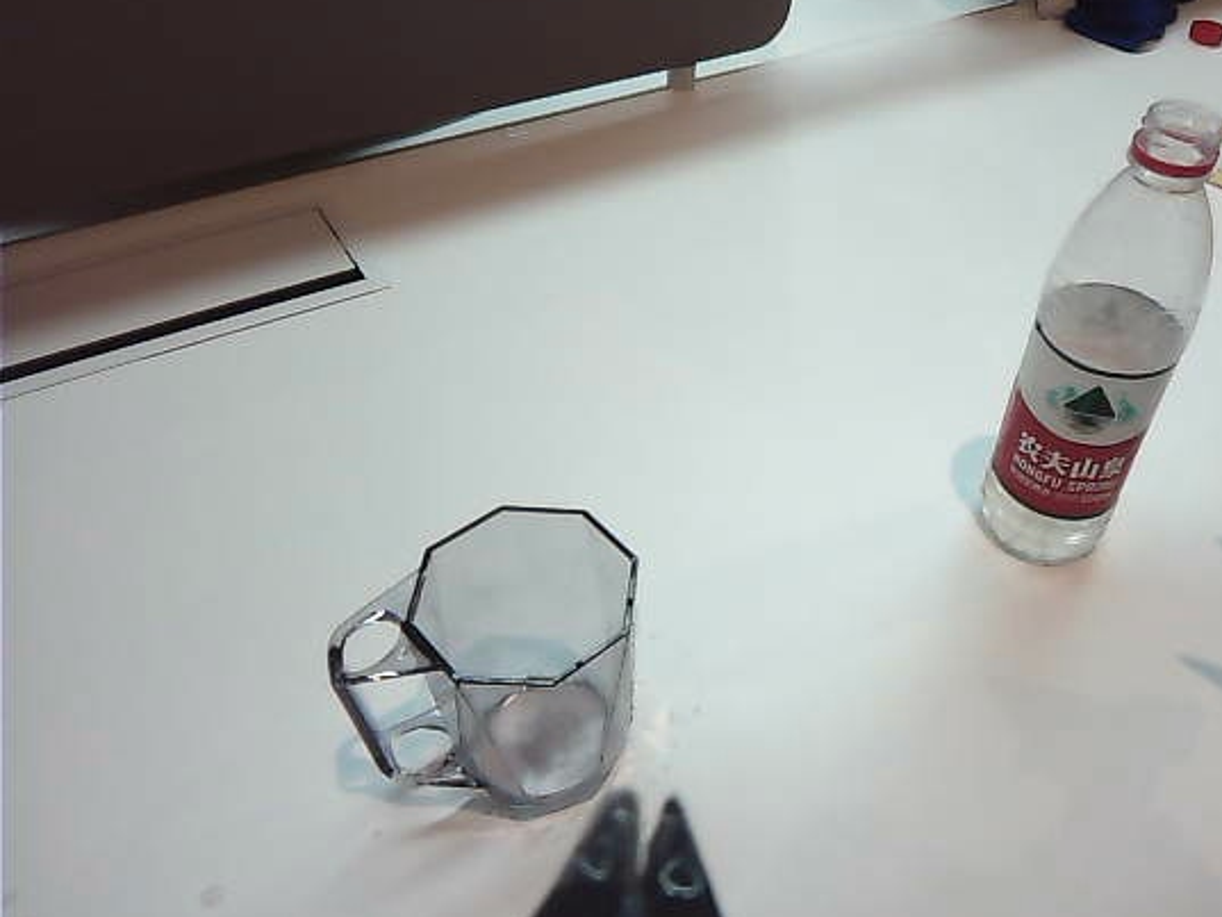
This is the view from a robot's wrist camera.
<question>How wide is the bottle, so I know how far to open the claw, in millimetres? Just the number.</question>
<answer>59</answer>
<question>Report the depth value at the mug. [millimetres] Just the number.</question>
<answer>409</answer>
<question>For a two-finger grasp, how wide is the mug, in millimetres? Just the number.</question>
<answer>102</answer>
